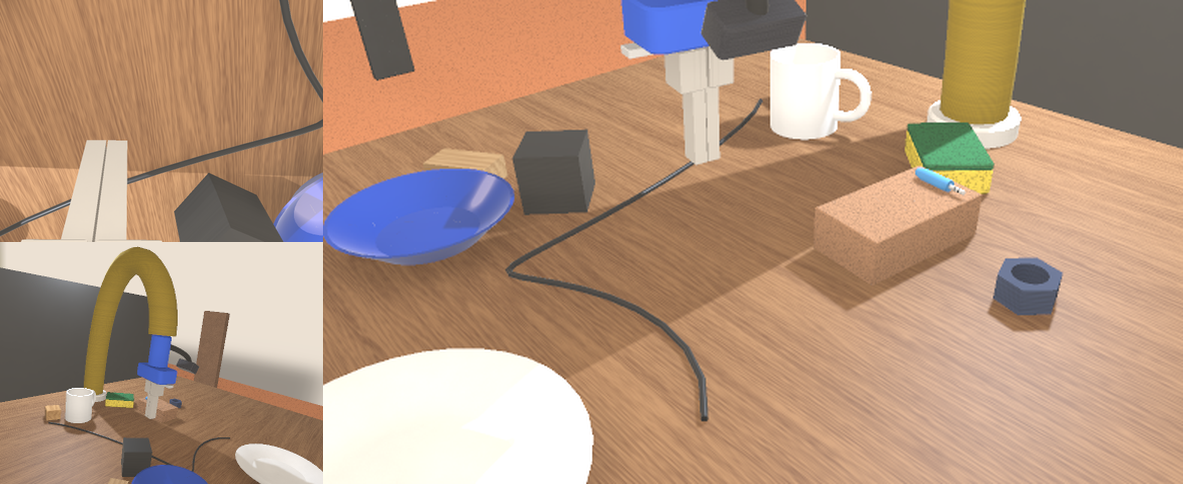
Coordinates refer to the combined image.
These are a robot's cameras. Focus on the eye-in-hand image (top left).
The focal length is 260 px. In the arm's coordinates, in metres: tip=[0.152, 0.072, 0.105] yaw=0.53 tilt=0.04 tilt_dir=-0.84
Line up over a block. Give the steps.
Block: at (224, 218)
Spot straight below the gripper: (112, 105)
Gap right in the image: about 0.079 m
Gap up in the image: about -0.063 m
Image right, in the arm's axes = (cos(yaw), sin(yaw)) = (cos(0.53), sin(0.53)) = (0.863, 0.506)
Image up, in the arm's axes = (-sin(yaw), cos(yaw)) = (-0.506, 0.863)
Move = gap right * image right + gap up * image up = 0.079 * (0.863, 0.506) + (-0.063) * (-0.506, 0.863) = (0.100, -0.014) m
New position = tip + move = (0.152, 0.072) + (0.100, -0.014) = (0.252, 0.058) m
Distance to move = sqrt(0.100^2 + (-0.014)^2) = 0.101 m
Lined up already (within 0.02 m)? 0.101 >= 0.02, so no
